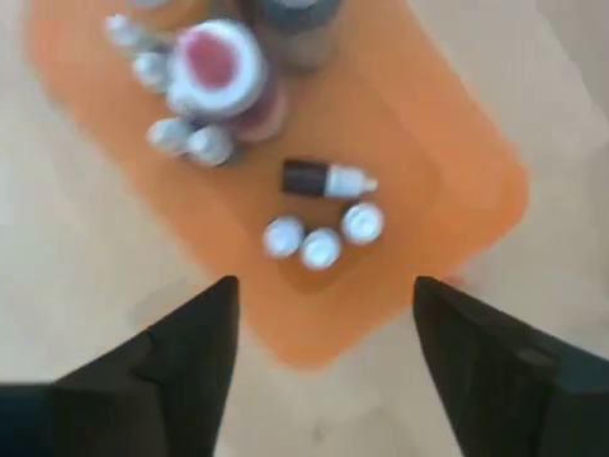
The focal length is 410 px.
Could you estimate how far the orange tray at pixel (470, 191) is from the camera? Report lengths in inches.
8.9

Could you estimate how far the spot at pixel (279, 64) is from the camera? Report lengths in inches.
8.5

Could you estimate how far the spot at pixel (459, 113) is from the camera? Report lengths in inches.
8.7

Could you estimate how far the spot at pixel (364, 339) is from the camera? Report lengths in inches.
9.3

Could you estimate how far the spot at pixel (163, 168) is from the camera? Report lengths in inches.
8.8

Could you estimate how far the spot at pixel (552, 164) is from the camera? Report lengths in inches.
8.8

